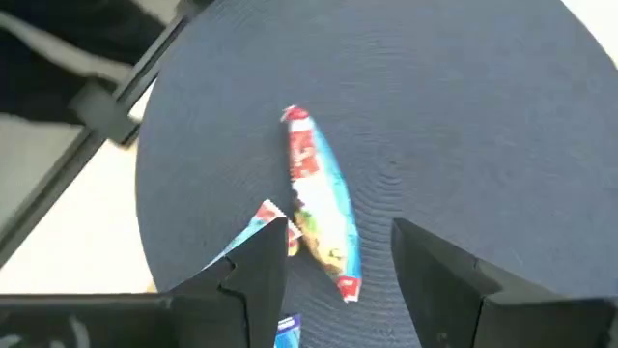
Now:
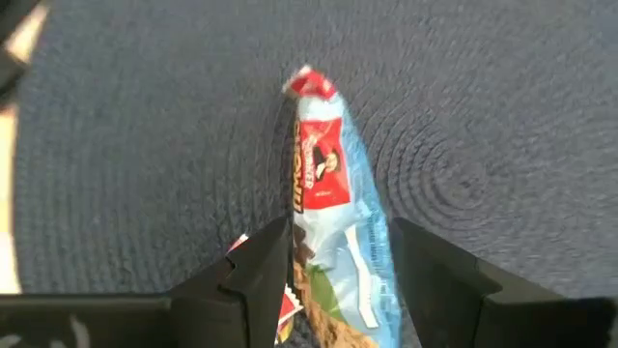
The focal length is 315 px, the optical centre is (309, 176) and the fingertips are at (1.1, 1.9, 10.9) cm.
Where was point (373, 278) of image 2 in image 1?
[340, 216]
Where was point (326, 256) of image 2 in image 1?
[312, 206]
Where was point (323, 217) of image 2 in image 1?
[307, 183]
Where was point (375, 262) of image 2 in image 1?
[340, 208]
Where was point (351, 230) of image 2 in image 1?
[325, 191]
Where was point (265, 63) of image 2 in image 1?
[270, 106]
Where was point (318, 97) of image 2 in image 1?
[299, 120]
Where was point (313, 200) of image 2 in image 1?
[299, 174]
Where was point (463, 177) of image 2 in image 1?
[391, 159]
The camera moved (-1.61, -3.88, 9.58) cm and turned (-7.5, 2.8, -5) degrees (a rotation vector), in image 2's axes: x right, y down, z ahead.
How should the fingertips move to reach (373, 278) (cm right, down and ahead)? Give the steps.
Same point in image 1: (340, 216)
Lens distortion: small
Corrected for the turn = (340, 216) rotated by (7.5, -2.8, 5) degrees = (323, 176)
Shift in y = 176 − 278 = -102 px
Pixels from centre = 176 − 176 = 0 px
Depth = (focal length × move down − pixels from centre × move ahead) / shift = (315 × (-3.88) − 0 × 9.58) / (-102) = (-1222.2 − 0) / (-102) = -1222.2 / (-102) = 12.0 cm
Right of the camera = (x − centre x) × depth / focal length = (373 − 309) × 12.0 / 315 = 2.4 cm
Down from the camera = (y − centre y) × depth / focal length = (278 − 176) × 12.0 / 315 = 3.9 cm
Offset = (right, down, depth) − fingertips = (2.4, 3.9, 12.0) − (1.1, 1.9, 10.9) = (1.3, 2.0, 1.1) cm
Between the fingers? no
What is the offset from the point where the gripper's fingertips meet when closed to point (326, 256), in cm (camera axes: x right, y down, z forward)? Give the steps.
Same point in image 1: (312, 206)
Lens distortion: small
Corrected for the turn = (312, 206) rotated by (7.5, -2.8, 5) degrees = (296, 164)
Shift in y = 164 − 256 = -92 px
Pixels from centre = 164 − 176 = -12 px
Depth = (focal length × move down − pixels from centre × move ahead) / shift = (315 × (-3.88) − (-12) × 9.58) / (-92) = (-1222.2 − (-114.96)) / (-92) = -1107.24 / (-92) = 12.0 cm
Right of the camera = (x − centre x) × depth / focal length = (326 − 309) × 12.0 / 315 = 0.6 cm
Down from the camera = (y − centre y) × depth / focal length = (256 − 176) × 12.0 / 315 = 3.0 cm
Offset = (right, down, depth) − fingertips = (0.6, 3.0, 12.0) − (1.1, 1.9, 10.9) = (-0.5, 1.1, 1.1) cm
Between the fingers? maybe
